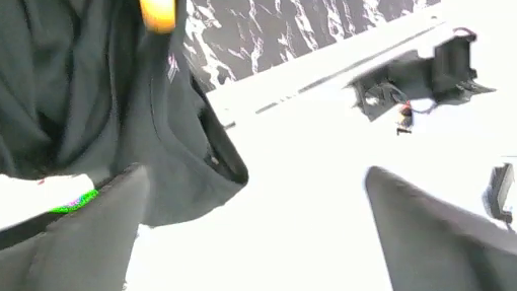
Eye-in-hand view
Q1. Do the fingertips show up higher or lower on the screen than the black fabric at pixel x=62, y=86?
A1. In the frame, the fingertips appear lower than the black fabric at pixel x=62, y=86.

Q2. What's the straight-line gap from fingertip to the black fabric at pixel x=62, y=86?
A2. Around 0.198 metres to the black fabric at pixel x=62, y=86.

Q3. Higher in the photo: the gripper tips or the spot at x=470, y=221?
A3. In the photo, the gripper tips appear higher than the spot at x=470, y=221.

